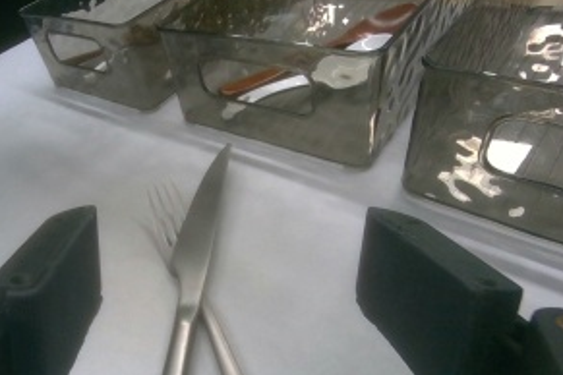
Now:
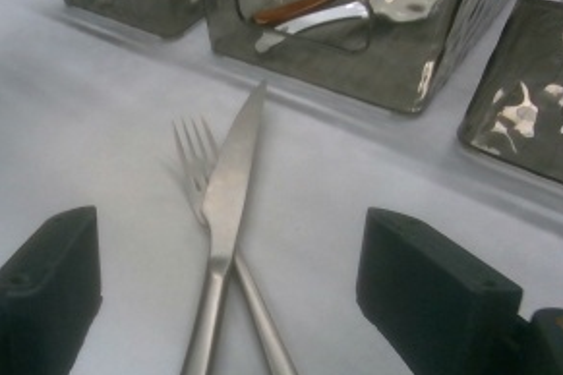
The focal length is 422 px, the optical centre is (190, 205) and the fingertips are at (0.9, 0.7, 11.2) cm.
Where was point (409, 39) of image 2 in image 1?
[347, 103]
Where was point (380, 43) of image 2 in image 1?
[324, 107]
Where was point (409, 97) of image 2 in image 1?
[358, 152]
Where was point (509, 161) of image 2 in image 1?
[449, 204]
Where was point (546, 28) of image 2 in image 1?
[449, 89]
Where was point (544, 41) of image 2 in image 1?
[450, 100]
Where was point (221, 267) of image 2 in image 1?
[189, 314]
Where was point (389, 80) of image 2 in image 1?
[339, 138]
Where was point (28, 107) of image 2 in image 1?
[17, 176]
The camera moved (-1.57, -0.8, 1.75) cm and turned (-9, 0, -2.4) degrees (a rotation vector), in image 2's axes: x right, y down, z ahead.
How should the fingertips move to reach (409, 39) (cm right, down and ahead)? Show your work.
Same point in image 1: (347, 103)
Lens distortion: small
Without the rotation = (347, 103) rotated by (9, 0, 2.4) degrees = (361, 37)
Disparity in x = 361 - 409 = -48 px
Pixels from centre = 361 - 190 = 171 px
Depth = (focal length × move right - pixels from centre × move ahead) / disparity = (422 × (-1.57) - 171 × 1.75) / (-48) = (-662.54 - 299.25) / (-48) = -961.79 / (-48) = 20.0 cm
Right of the camera = (x - centre x) × depth / focal length = (409 - 190) × 20.0 / 422 = 10.4 cm
Down from the camera = (y - centre y) × depth / focal length = (39 - 205) × 20.0 / 422 = -7.9 cm
From the fingertips = (right, down, depth) - fingertips = (10.4, -7.9, 20.0) - (0.9, 0.7, 11.2) = (9.5, -8.6, 8.8) cm
Is that point where the fingertips would close? no
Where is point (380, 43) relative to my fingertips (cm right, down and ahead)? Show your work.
Same point in image 1: (324, 107)
Lens distortion: small
Without the rotation = (324, 107) rotated by (9, 0, 2.4) degrees = (336, 40)
Disparity in x = 336 - 380 = -44 px
Pixels from centre = 336 - 190 = 146 px
Depth = (focal length × move right - pixels from centre × move ahead) / disparity = (422 × (-1.57) - 146 × 1.75) / (-44) = (-662.54 - 255.5) / (-44) = -918.04 / (-44) = 20.9 cm
Right of the camera = (x - centre x) × depth / focal length = (380 - 190) × 20.9 / 422 = 9.4 cm
Down from the camera = (y - centre y) × depth / focal length = (43 - 205) × 20.9 / 422 = -8.0 cm
From the fingertips = (right, down, depth) - fingertips = (9.4, -8.0, 20.9) - (0.9, 0.7, 11.2) = (8.5, -8.7, 9.7) cm
Is that point where the fingertips would close? no
